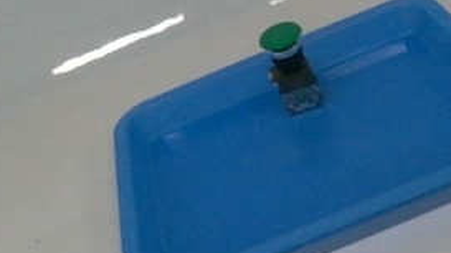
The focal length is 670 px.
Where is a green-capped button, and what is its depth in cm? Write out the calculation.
Location: (281, 37)
Edges: (263, 46), (300, 27)
Span in pixels = sqrt((300 - 263)^2 + (46 - 27)^2) = 42 px
Actual span ≈ 3.5 cm
Depth = focal length * actual span / span in pixels = 670 * 3.5 / 42 = 55.8 cm
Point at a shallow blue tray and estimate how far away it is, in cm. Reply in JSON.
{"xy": [230, 169], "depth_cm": 56.8}
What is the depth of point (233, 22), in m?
0.779
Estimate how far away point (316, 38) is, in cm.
62.7
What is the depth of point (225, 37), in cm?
75.5
